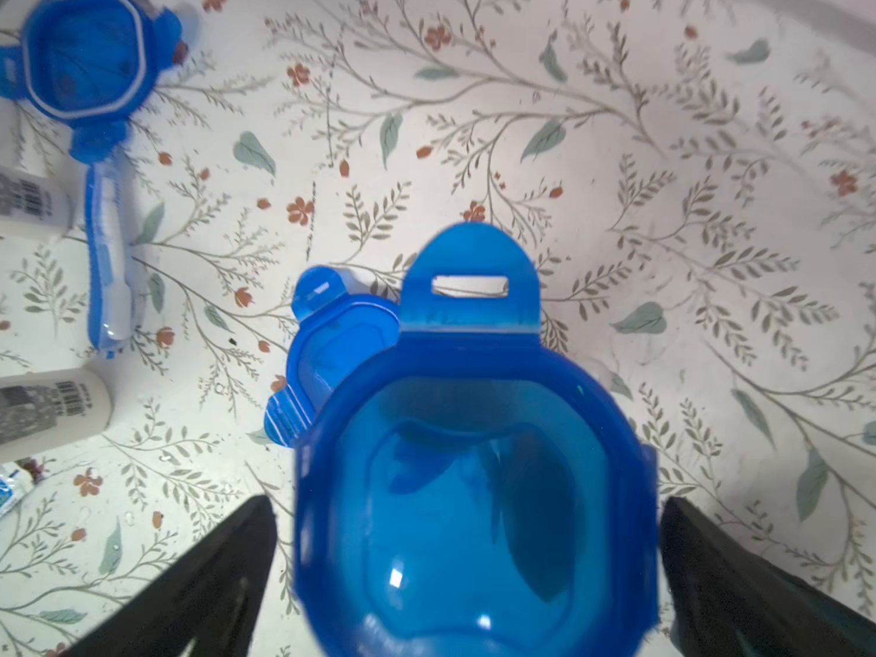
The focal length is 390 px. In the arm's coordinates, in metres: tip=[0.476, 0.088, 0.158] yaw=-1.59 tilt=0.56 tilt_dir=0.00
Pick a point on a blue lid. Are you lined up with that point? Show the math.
Blue lid: pixel (91, 53)
Where the gripper would land: (473, 412)
Error right in the image ~ -0.247 m
Error up in the image ~ 0.210 m
Image right, in the arm's axes = (cos(yaw), sin(yaw)) = (cos(-1.59), sin(-1.59)) = (-0.019, -1.000)
Image up, in the arm's axes = (-sin(yaw), cos(yaw)) = (1.000, -0.019)
Move = error right * image right + error up * image up = -0.247 * (-0.019, -1.000) + 0.210 * (1.000, -0.019) = (0.215, 0.243) m
Goal = tip + move = (0.476, 0.088) + (0.215, 0.243) = (0.691, 0.331) m
Length of the move = sqrt(0.215**2 + 0.243**2) = 0.324 m
Lined up (within 0.02 m)? 0.324 >= 0.02, so no
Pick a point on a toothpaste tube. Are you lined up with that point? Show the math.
Toothpaste tube: pixel (0, 487)
Where the gripper would land: (473, 412)
Error right in the image ~ -0.283 m
Error up in the image ~ -0.043 m
Image right, in the arm's axes = (cos(yaw), sin(yaw)) = (cos(-1.59), sin(-1.59)) = (-0.019, -1.000)
Image up, in the arm's axes = (-sin(yaw), cos(yaw)) = (1.000, -0.019)
Move = error right * image right + error up * image up = -0.283 * (-0.019, -1.000) + (-0.043) * (1.000, -0.019) = (-0.038, 0.284) m
Goal = tip + move = (0.476, 0.088) + (-0.038, 0.284) = (0.438, 0.372) m
Length of the move = sqrt((-0.038)**2 + 0.284**2) = 0.287 m
Lined up (within 0.02 m)? 0.287 >= 0.02, so no
